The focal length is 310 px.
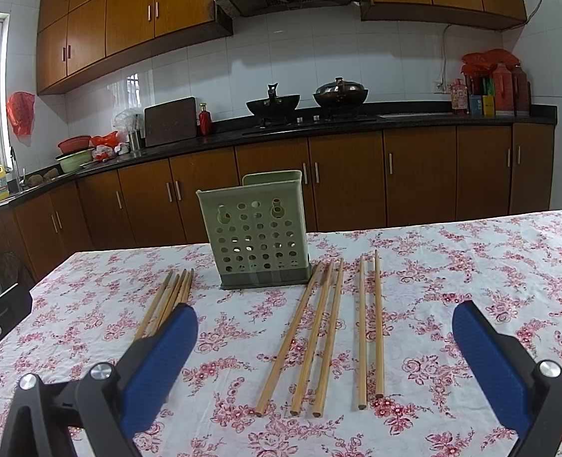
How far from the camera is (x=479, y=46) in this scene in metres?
1.544

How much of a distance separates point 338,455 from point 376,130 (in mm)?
1418

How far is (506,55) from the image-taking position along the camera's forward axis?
1.368 meters

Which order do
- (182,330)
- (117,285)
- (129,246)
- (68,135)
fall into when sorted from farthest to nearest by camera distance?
1. (68,135)
2. (129,246)
3. (117,285)
4. (182,330)

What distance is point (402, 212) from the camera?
4.938ft

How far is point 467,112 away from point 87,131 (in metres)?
2.858

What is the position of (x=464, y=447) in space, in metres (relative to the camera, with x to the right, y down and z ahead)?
(0.120, 0.157, 0.145)

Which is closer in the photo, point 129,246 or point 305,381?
point 305,381

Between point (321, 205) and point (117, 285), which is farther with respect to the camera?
point (321, 205)

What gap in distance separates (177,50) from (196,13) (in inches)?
18.97

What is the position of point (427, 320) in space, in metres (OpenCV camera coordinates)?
(0.149, 0.098, 0.283)

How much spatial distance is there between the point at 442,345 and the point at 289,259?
0.212 metres

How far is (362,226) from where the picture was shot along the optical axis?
1.558 m

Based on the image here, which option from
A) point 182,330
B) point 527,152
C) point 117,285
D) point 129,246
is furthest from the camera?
point 129,246

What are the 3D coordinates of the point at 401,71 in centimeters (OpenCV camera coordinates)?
(75.8, -103.5, 170.8)

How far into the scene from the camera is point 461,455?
0.140 metres

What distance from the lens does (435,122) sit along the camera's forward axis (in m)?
1.316

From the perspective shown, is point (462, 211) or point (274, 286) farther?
point (462, 211)

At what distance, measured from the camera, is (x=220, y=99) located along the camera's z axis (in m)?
1.903

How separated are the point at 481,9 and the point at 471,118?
2.515ft

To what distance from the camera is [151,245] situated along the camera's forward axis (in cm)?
171.7

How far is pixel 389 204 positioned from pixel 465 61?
3.969 feet

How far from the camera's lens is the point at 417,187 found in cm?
144.5
